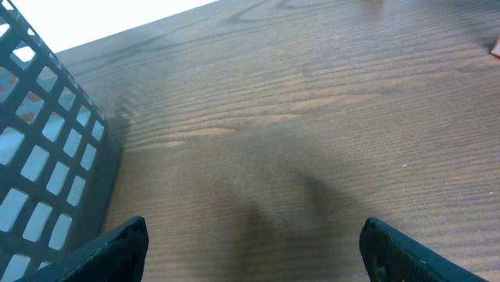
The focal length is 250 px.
The forward offset of the grey basket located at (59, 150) from the gripper's fingertips along the tool axis is 11 cm.
The lateral move that lines the hand up with the grey basket is 16 cm left.
